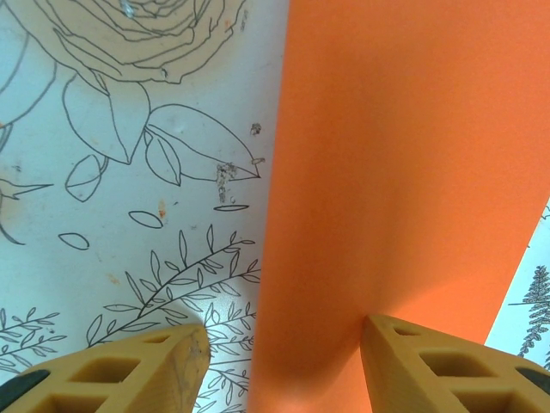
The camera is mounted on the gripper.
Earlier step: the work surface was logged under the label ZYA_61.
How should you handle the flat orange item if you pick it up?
Gently by an edge, without creasing it.
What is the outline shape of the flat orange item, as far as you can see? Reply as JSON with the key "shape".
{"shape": "rectangular"}
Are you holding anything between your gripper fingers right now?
No, the gripper fingers are open with nothing gripped between them.
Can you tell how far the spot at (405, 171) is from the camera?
3.2 in
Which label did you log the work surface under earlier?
ZYA_61
